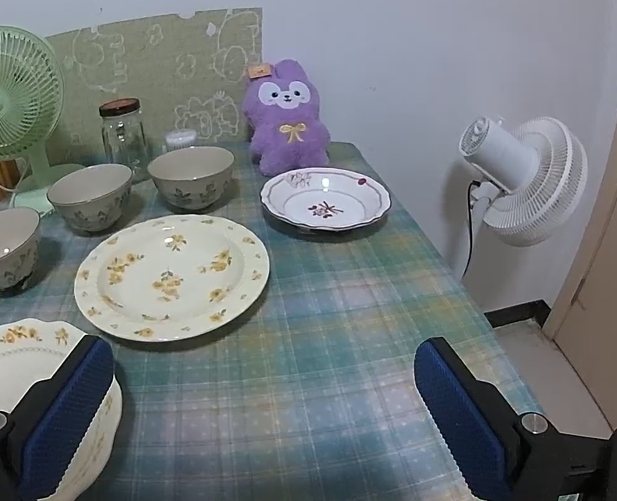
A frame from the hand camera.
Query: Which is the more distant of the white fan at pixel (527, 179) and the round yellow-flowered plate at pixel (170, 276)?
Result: the white fan
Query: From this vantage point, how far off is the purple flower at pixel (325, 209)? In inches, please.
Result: 21.6 in
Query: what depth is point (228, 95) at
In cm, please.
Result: 70.2 cm
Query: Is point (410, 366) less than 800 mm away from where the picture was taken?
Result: yes
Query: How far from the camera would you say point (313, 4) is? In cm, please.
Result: 62.8 cm
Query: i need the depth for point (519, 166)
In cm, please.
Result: 68.4 cm
